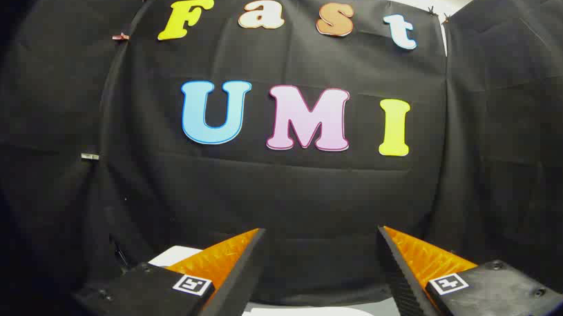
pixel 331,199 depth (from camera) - 0.939 metres
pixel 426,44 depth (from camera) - 0.985 metres
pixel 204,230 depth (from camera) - 0.938 metres
